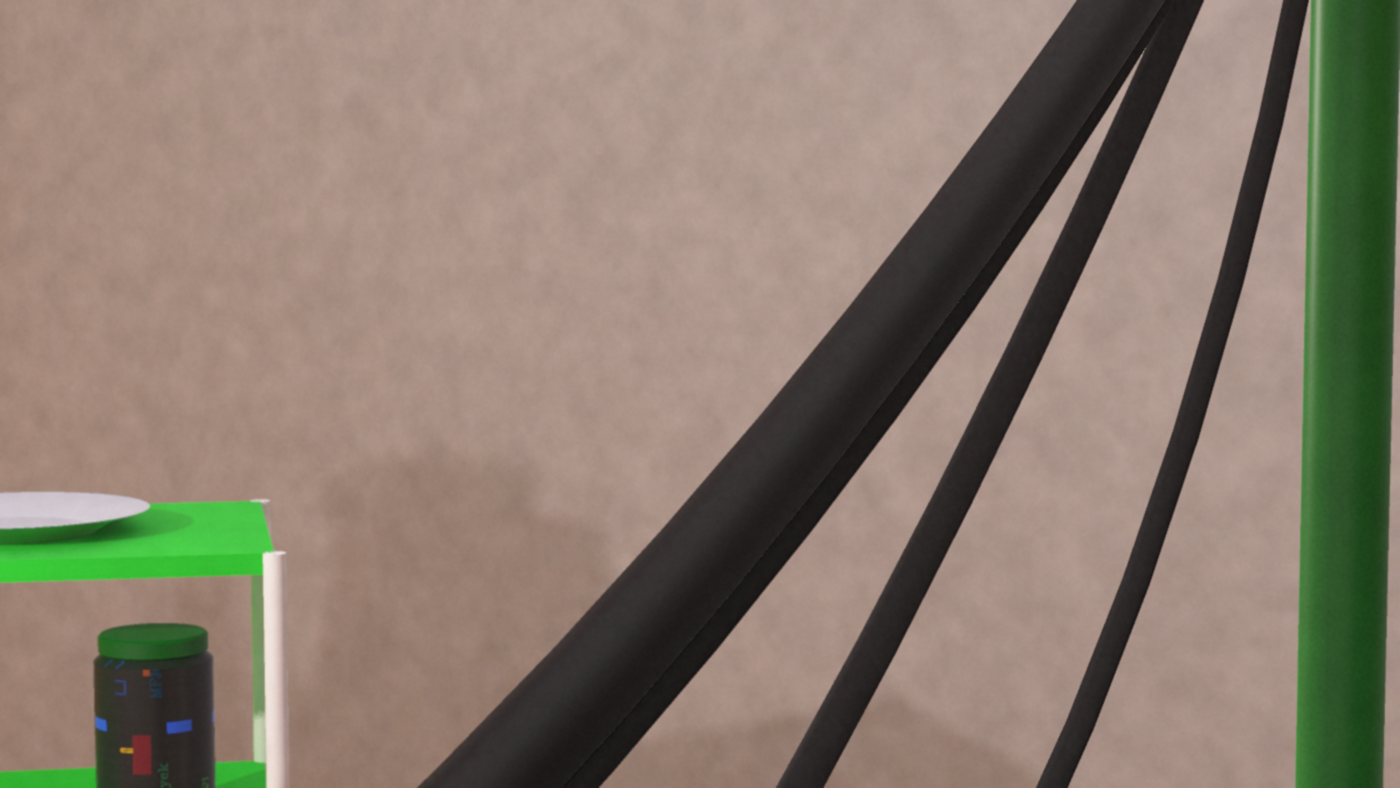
From where the picture was taken, the spot at (492, 242) is about 384 cm away.
The estimated depth of the spot at (118, 151) from the camera is 423 cm.
Relative to the camera, the spot at (815, 511) sits at a depth of 37 cm.
The range from the camera to the spot at (1214, 78) is 323 cm.
The depth at the spot at (963, 475) is 41 cm.
The spot at (556, 197) is at a depth of 377 cm.
From the lens, the spot at (667, 608) is about 34 cm away.
